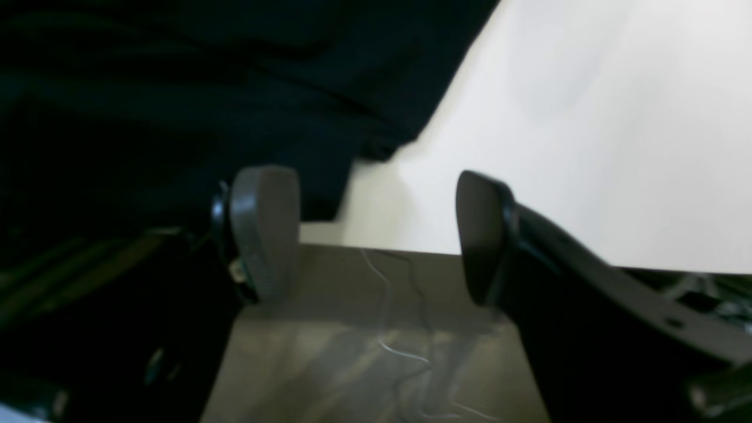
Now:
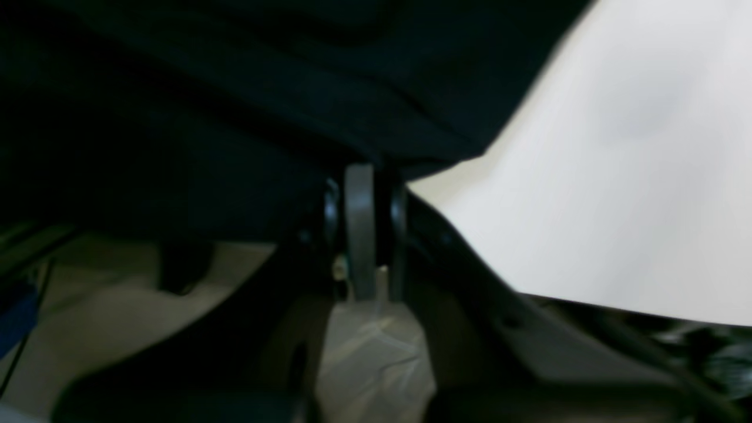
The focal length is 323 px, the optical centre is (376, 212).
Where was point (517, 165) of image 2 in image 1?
[475, 141]
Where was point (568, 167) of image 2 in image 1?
[518, 139]
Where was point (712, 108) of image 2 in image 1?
[629, 77]
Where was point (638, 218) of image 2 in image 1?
[586, 177]
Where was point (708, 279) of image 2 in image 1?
[659, 225]
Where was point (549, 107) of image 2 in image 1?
[493, 91]
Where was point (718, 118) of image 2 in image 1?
[636, 85]
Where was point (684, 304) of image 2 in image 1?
[643, 251]
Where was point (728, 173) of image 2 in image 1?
[655, 130]
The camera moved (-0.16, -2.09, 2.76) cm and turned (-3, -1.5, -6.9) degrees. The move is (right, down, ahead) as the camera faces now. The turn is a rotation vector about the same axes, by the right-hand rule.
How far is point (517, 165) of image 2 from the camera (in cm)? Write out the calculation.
In image 1: (475, 141)
Lens distortion: small
Corrected for the turn = (475, 141) rotated by (3, 1.5, 6.9) degrees = (495, 136)
Parallax in y = 136 − 165 = -29 px
Pixels from centre = 136 − 212 = -76 px
Depth = (focal length × move down − pixels from centre × move ahead) ÷ parallax = (323 × (-2.09) − (-76) × 2.76) ÷ (-29) = (-675.07 − (-209.76)) ÷ (-29) = -465.31 ÷ (-29) = 16.0 cm
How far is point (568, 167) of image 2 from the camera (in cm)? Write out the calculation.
In image 1: (518, 139)
Lens distortion: small
Corrected for the turn = (518, 139) rotated by (3, 1.5, 6.9) degrees = (539, 139)
Parallax in x = 539 − 568 = -29 px
Pixels from centre = 539 − 376 = 163 px
Depth = (focal length × move right − pixels from centre × move ahead) ÷ parallax = (323 × (-0.16) − 163 × 2.76) ÷ (-29) = (-51.68 − 449.88) ÷ (-29) = -501.56 ÷ (-29) = 17.3 cm
